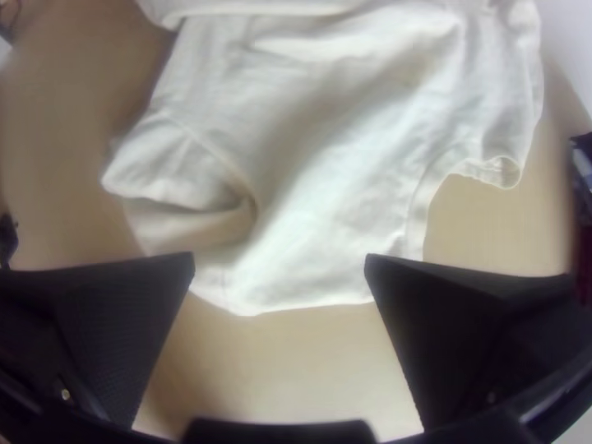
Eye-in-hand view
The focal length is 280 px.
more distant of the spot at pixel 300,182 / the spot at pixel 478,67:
The spot at pixel 478,67
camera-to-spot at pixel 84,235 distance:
20 centimeters
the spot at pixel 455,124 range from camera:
20 centimeters
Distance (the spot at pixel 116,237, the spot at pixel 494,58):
42 centimeters
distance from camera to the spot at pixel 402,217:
20 centimeters
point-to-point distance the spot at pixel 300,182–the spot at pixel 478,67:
23 centimeters
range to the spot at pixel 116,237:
20 centimeters
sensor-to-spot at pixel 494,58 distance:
22 centimeters
